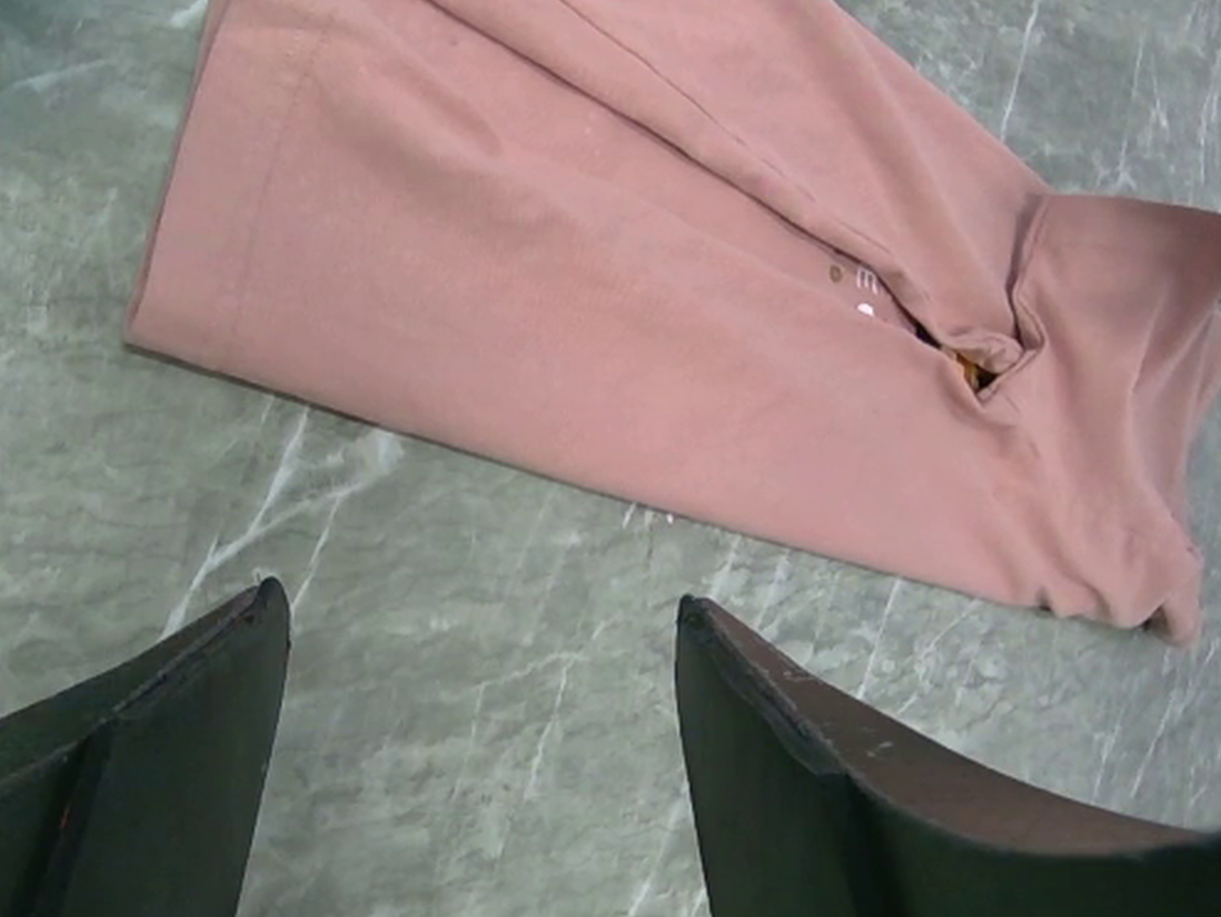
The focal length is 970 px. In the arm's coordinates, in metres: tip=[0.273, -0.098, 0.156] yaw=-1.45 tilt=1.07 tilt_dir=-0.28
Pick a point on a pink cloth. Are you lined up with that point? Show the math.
Pink cloth: pixel (552, 184)
Going straight down, the gripper lands at: (196, 583)
Offset right in the picture ≈ 0.112 m
Offset up in the picture ≈ 0.134 m
Picture right, in the arm's axes = (cos(yaw), sin(yaw)) = (cos(-1.45), sin(-1.45)) = (0.121, -0.993)
Picture up, in the arm's axes = (-sin(yaw), cos(yaw)) = (0.993, 0.121)
Move = offset right × picture right + offset up × picture up = 0.112 × (0.121, -0.993) + 0.134 × (0.993, 0.121) = (0.147, -0.095) m
Target = tip + move = (0.273, -0.098) + (0.147, -0.095) = (0.420, -0.193) m
Length of the move = √(0.147² + (-0.095)²) = 0.175 m
Lined up (within 0.02 m)? 0.175 ≥ 0.02, so no
